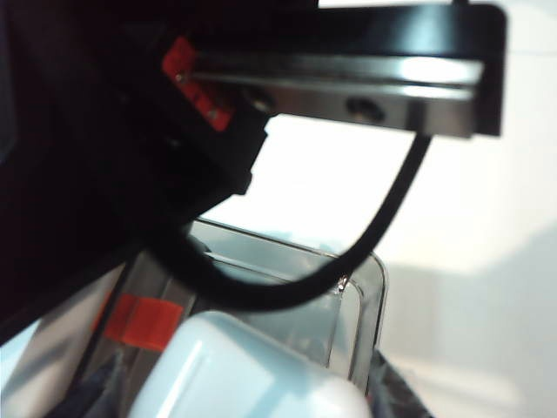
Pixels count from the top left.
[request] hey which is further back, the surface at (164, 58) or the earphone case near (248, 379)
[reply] The earphone case near (248, 379).
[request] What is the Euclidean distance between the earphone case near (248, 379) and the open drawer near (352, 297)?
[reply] Roughly 17.5 centimetres.
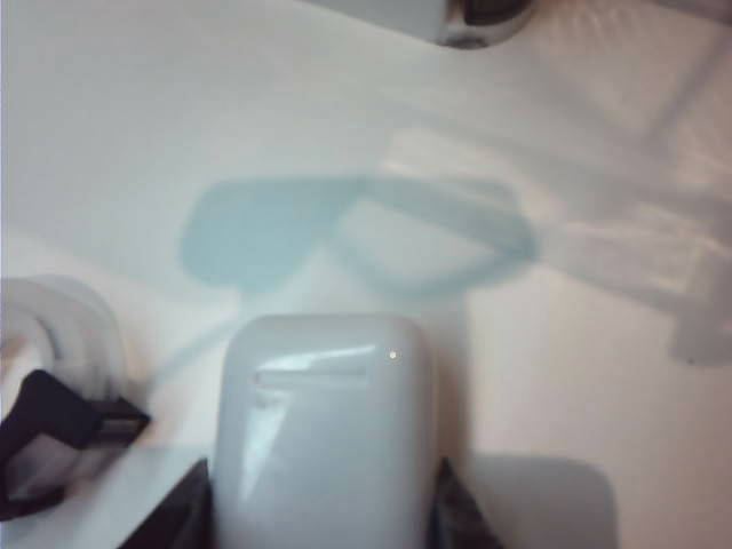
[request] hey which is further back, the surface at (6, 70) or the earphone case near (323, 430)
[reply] The surface at (6, 70).
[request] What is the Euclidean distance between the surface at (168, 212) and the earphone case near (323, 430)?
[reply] Roughly 7.6 centimetres.
